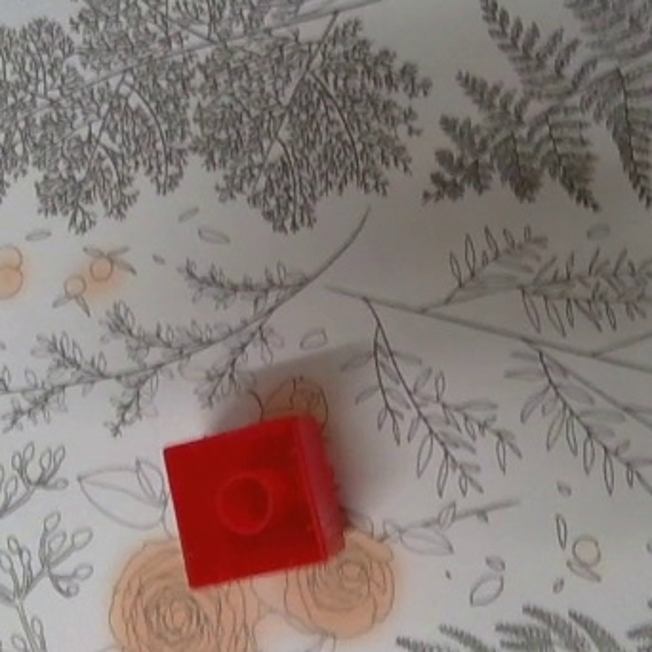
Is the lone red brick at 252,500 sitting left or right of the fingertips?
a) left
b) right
a

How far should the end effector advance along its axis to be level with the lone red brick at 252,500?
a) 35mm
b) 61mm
b

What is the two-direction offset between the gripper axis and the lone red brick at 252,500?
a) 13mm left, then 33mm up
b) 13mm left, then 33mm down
b

